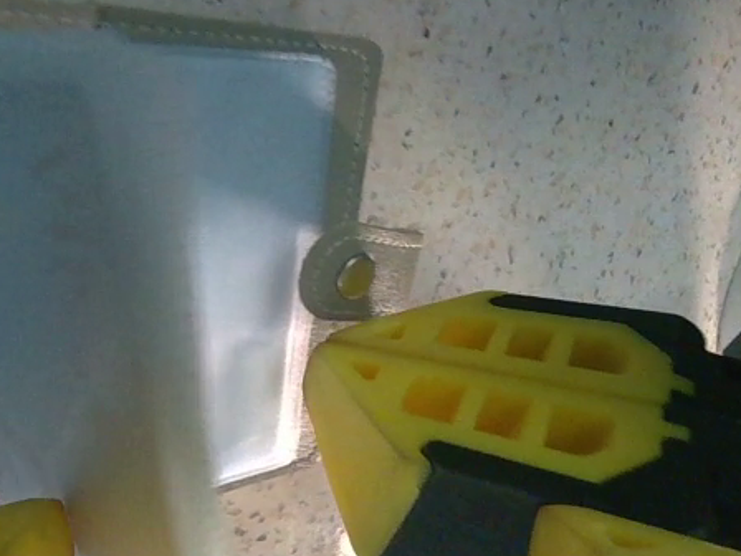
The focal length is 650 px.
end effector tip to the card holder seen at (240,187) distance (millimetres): 68
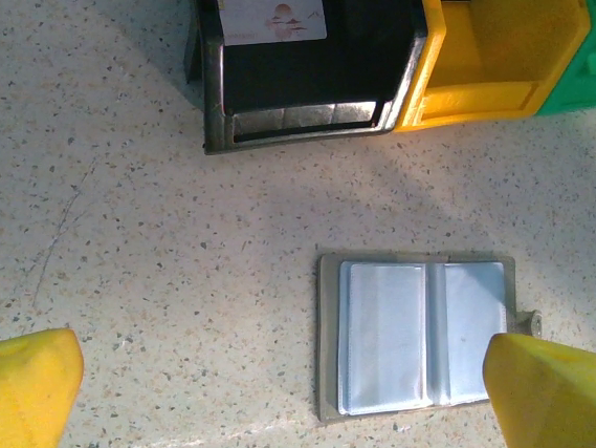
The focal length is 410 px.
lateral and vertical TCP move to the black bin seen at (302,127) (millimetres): 11 right and 5 up
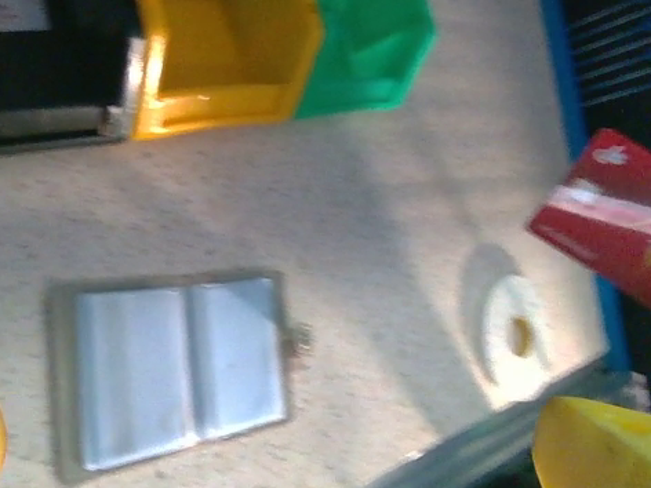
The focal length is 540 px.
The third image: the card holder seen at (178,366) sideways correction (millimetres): 53 left
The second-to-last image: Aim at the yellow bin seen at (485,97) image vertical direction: up
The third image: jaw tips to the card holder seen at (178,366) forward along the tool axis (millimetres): 180
